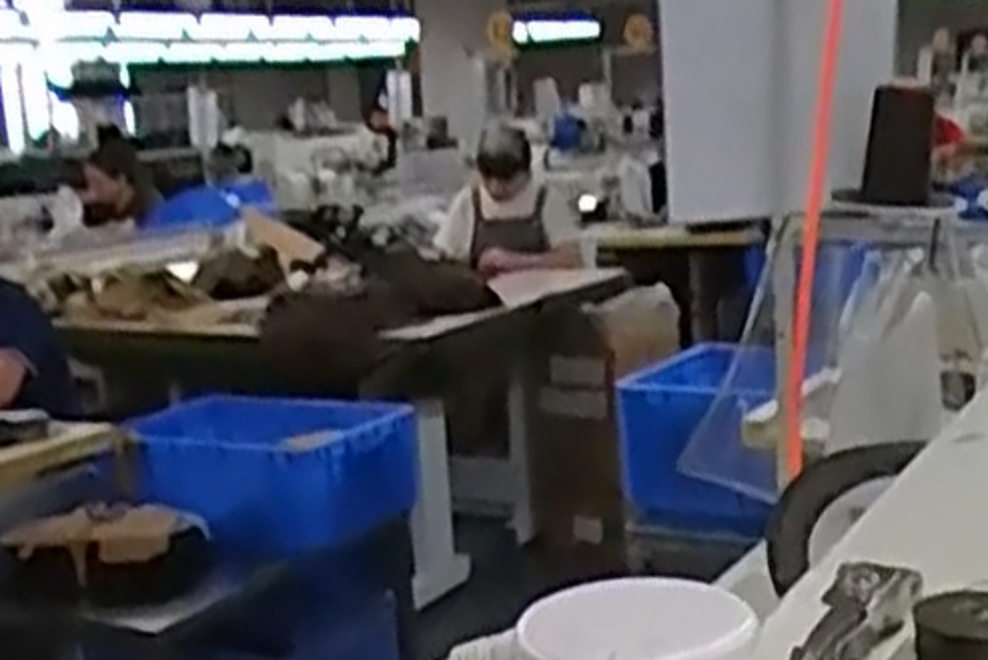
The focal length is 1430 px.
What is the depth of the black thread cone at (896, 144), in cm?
124.6
